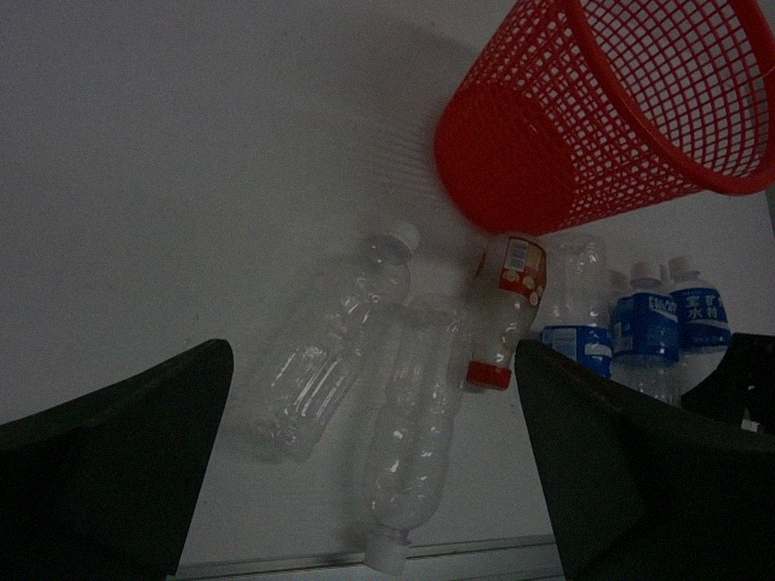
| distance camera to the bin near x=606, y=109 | 320 mm |
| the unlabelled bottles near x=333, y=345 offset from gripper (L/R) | left 35 mm |
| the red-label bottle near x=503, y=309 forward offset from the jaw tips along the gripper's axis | 179 mm |
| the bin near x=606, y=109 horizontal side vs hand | right |
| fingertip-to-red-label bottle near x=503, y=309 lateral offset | right 115 mm |
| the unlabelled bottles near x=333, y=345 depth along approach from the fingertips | 128 mm |
